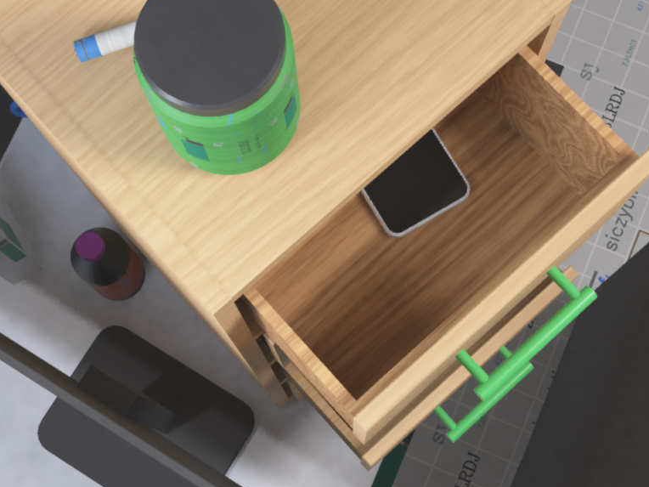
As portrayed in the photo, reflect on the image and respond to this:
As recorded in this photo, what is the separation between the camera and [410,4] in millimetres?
745

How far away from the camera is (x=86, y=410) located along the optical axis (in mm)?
954

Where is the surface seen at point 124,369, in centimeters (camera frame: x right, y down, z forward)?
(-23.9, 15.0, 137.7)

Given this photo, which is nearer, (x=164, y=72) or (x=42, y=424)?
(x=164, y=72)

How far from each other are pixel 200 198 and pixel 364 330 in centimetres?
20.4

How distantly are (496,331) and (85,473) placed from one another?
0.550 m

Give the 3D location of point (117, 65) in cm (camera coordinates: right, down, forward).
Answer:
(-13.3, -11.4, 74.0)

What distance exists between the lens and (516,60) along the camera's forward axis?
2.616 feet

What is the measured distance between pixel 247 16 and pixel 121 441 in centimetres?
84.4

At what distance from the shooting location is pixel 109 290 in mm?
1335

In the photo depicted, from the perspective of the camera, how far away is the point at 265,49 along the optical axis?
61.3 centimetres

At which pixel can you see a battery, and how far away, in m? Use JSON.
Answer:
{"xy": [104, 42], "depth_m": 0.729}

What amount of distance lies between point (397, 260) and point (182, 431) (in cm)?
57.2

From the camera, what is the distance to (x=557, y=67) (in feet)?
7.033

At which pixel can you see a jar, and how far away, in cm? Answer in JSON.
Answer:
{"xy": [219, 77], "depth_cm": 61.0}

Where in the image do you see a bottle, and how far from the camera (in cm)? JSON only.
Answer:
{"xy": [108, 263], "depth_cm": 127.9}

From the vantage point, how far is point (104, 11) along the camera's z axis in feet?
2.455

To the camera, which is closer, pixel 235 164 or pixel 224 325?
pixel 235 164

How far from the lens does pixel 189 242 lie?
713 mm

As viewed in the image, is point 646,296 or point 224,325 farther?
point 646,296
